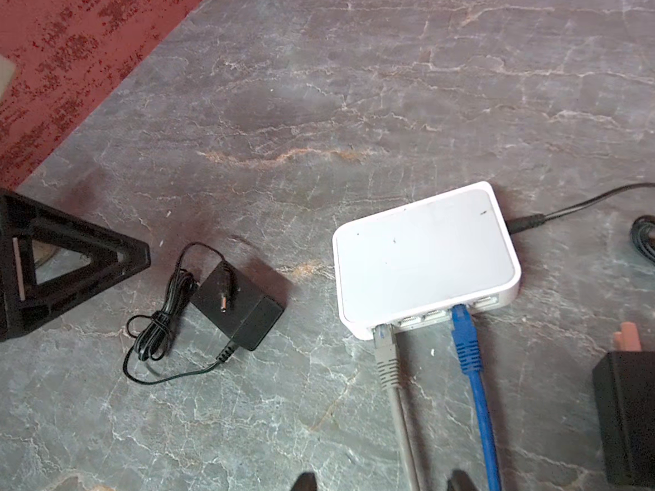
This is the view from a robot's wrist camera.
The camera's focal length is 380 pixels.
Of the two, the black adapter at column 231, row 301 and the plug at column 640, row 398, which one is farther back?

the black adapter

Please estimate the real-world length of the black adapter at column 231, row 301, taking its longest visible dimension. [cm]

about 5.4 centimeters

